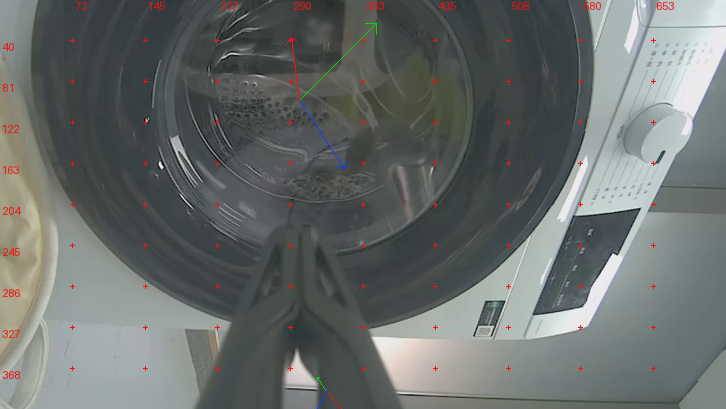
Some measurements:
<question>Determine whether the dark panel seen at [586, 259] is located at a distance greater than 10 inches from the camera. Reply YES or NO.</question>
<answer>YES</answer>
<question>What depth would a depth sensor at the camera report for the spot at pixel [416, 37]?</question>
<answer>Approximately 16.0 inches.</answer>
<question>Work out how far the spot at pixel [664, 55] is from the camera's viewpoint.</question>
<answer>Around 16.0 inches.</answer>
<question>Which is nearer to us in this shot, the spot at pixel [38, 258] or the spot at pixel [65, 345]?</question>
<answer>Going with the spot at pixel [38, 258].</answer>
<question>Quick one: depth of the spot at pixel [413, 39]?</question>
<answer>16.1 inches from the camera.</answer>
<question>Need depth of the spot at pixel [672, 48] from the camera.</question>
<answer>Its depth is about 15.9 inches.</answer>
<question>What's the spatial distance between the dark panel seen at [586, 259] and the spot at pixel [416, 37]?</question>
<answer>12.8 inches or so.</answer>
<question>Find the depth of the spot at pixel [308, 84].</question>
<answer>Looks like 17.4 inches.</answer>
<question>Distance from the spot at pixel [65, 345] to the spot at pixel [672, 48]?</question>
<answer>Roughly 39.8 inches in a straight line.</answer>
